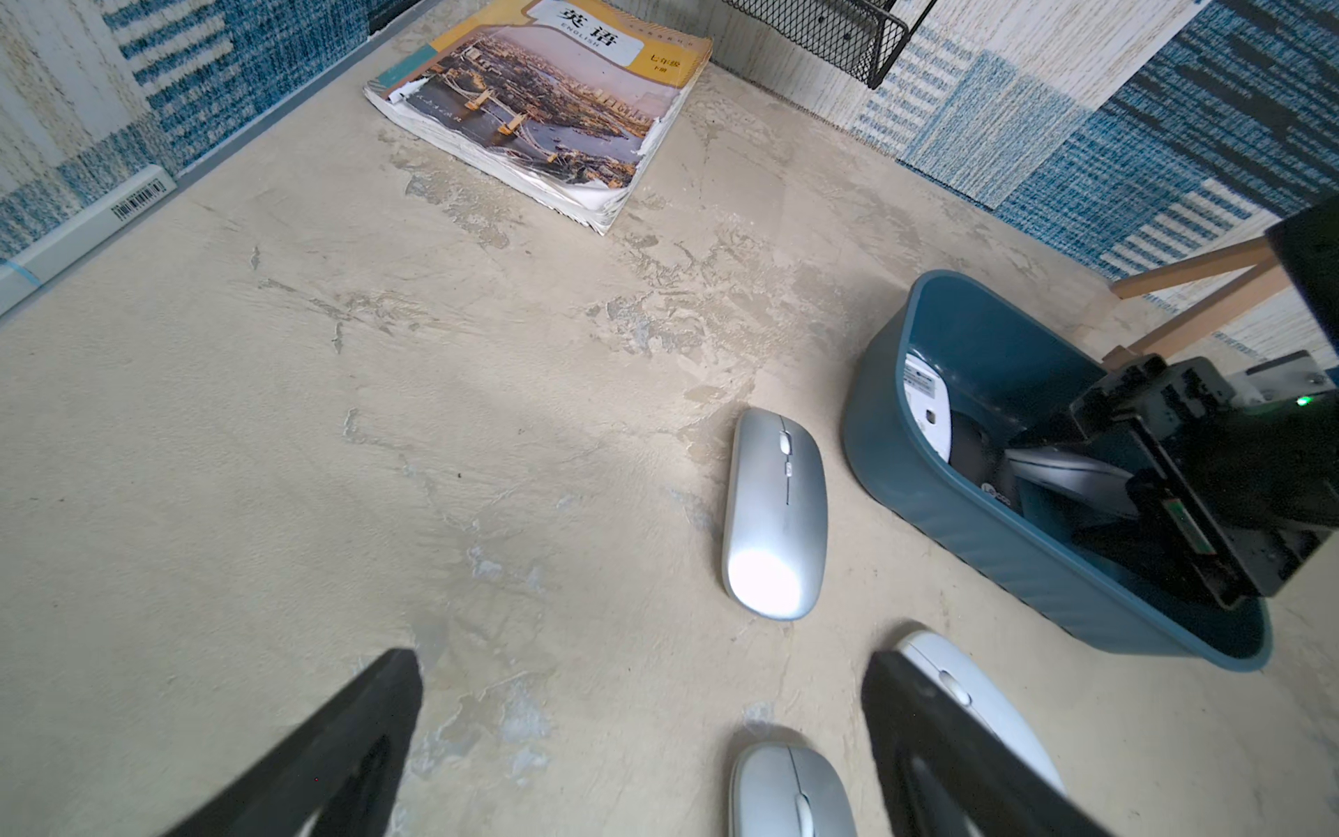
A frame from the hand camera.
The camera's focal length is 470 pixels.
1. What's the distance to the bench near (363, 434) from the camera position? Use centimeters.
21.8 cm.
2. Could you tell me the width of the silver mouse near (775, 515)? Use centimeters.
5.5 cm.
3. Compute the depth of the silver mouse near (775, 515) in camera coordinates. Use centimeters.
23.5 cm.
